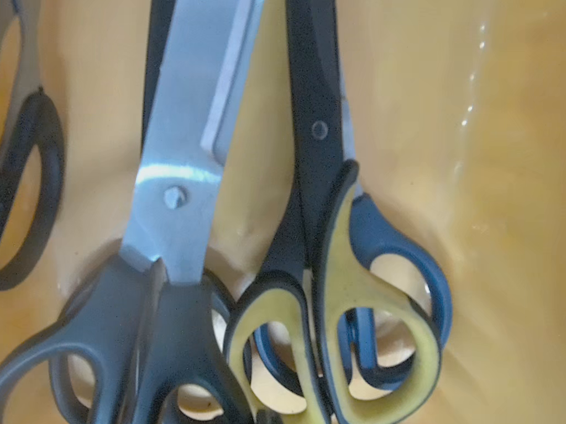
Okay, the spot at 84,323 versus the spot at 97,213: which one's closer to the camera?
The spot at 84,323 is closest.
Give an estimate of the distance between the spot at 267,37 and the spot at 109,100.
roughly 2.0 inches
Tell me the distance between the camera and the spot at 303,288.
Depth: 5.0 inches.
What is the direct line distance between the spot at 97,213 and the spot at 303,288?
Around 2.9 inches, point to point.
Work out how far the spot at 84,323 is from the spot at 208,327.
I'd say 1.2 inches.
